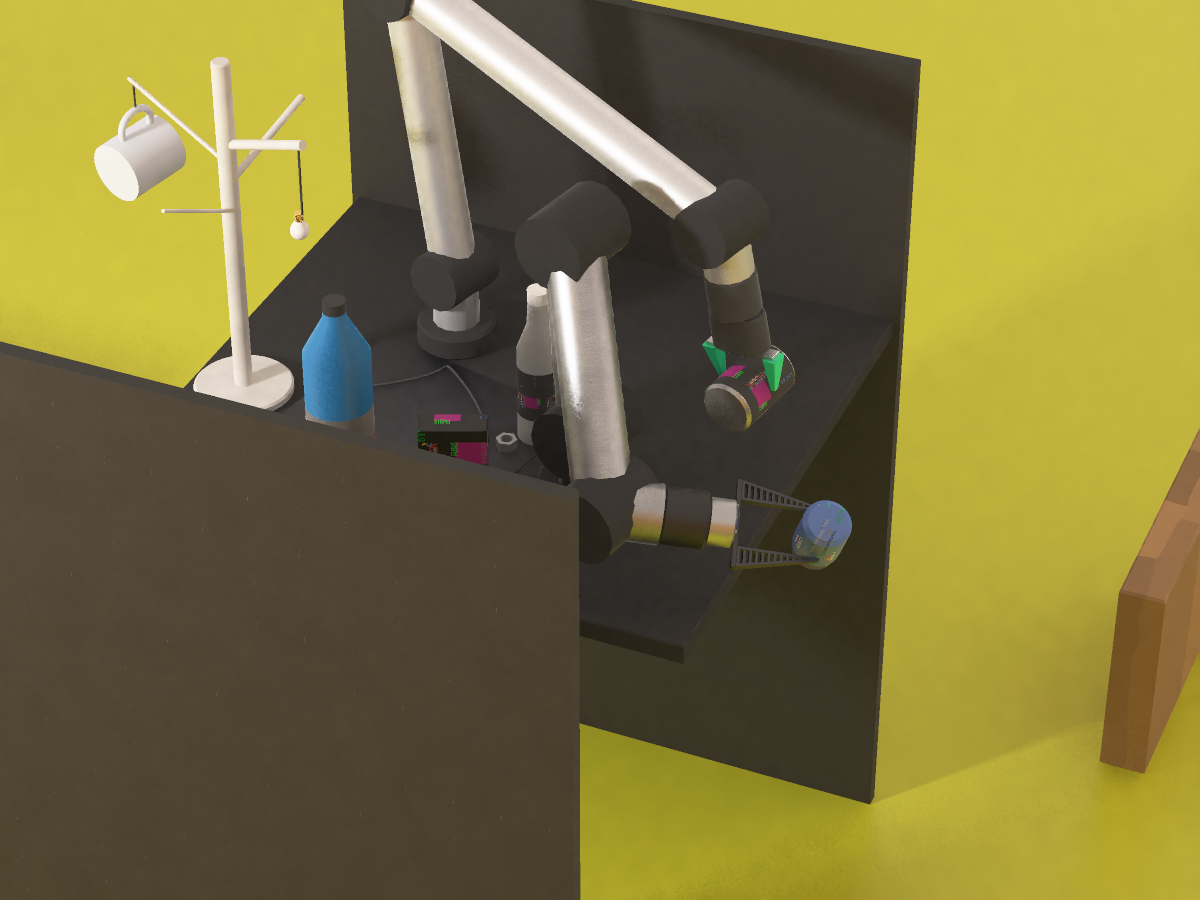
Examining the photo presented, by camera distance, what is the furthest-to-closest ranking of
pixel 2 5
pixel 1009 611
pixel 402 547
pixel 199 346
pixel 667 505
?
pixel 2 5 → pixel 199 346 → pixel 1009 611 → pixel 667 505 → pixel 402 547

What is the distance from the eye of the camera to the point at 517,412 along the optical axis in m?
4.57

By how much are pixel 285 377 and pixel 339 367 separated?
0.39 metres

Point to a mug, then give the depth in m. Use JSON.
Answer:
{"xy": [139, 155], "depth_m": 4.539}

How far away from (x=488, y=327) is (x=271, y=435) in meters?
0.98

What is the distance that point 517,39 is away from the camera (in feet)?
14.48

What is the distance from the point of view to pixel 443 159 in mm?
4598

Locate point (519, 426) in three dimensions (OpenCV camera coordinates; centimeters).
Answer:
(-10.8, -3.1, 457.5)

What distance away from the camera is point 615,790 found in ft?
17.64

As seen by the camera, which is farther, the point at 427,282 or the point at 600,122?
the point at 427,282

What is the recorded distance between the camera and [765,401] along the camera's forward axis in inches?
173.34

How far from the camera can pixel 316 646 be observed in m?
3.96

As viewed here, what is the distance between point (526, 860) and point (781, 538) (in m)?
1.22

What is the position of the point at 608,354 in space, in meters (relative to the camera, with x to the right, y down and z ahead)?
(0.010, -0.118, 4.221)

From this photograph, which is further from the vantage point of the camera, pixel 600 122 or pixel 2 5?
pixel 2 5

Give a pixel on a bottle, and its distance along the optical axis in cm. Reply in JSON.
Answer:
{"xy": [534, 364], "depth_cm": 449.6}

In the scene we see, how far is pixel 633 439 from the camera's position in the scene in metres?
4.43

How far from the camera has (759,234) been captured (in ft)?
14.11

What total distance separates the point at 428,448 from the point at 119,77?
307.9 cm
